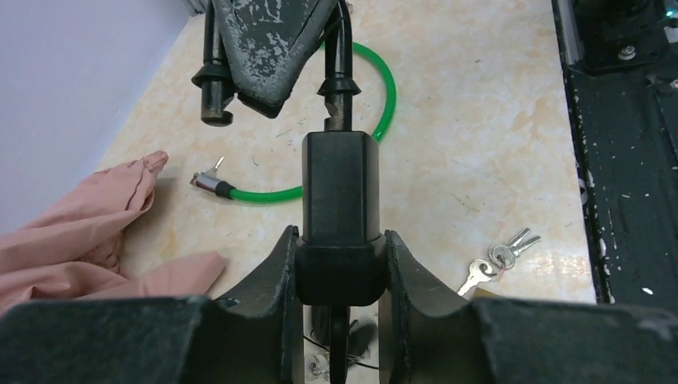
**Question:** Where does the key near (479, 267) sit laterally compared with the fingertips?
A) left by 5 in B) right by 5 in
**Answer:** B)

**Question:** What advance is still needed to bring the fingertips level with the key near (479, 267) (inches)?
**Answer:** 2 in

